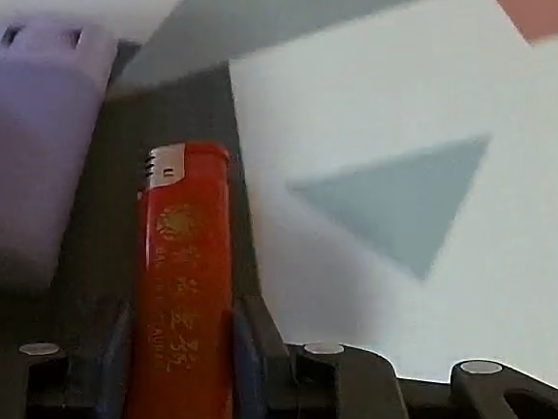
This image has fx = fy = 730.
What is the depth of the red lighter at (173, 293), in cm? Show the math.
Real size ≈ 1.8 cm
Edges: (136, 293), (232, 293)
Size in pixels = 232 - 136 = 96 px
Depth = focal length * real size / size in pixels = 730 * 1.8 / 96 = 13.7 cm
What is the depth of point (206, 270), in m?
0.135
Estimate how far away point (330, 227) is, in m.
0.200
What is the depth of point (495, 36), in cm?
25.9
